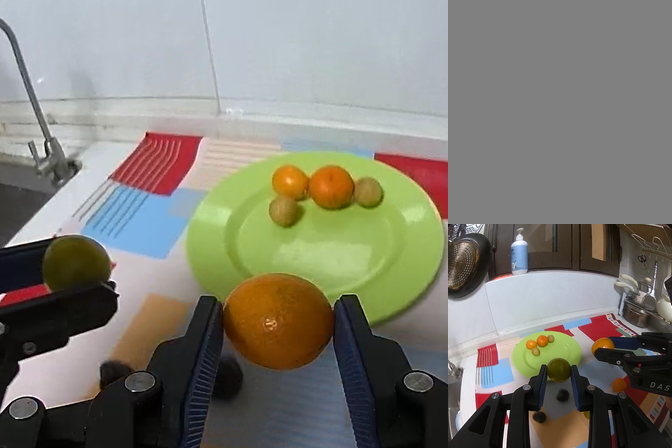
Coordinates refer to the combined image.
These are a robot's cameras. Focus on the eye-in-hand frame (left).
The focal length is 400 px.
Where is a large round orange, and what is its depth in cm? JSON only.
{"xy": [279, 321], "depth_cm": 10.7}
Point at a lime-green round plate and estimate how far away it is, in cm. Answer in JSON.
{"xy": [402, 272], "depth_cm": 29.2}
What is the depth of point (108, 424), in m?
0.061
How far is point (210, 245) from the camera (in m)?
0.332
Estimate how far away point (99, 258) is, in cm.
13.8
